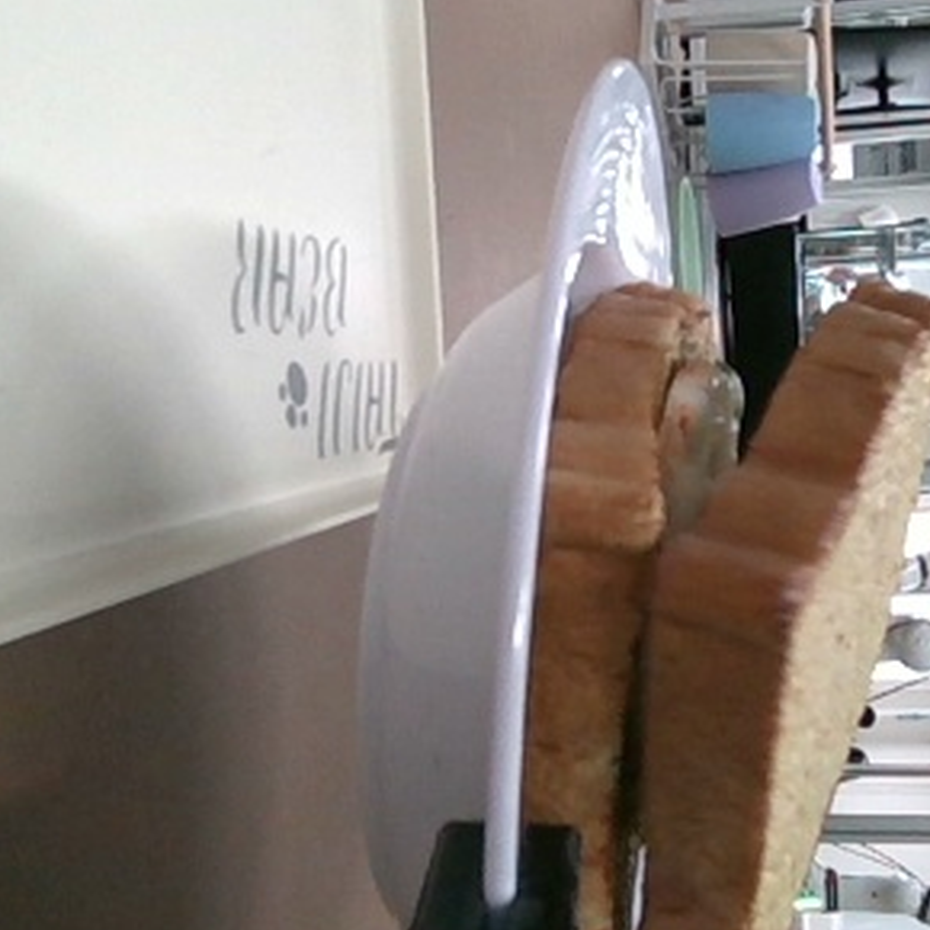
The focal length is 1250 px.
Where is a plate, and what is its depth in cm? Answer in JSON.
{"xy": [456, 521], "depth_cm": 16.6}
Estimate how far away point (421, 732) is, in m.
0.164
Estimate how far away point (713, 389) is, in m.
0.206
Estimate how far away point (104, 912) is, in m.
0.248
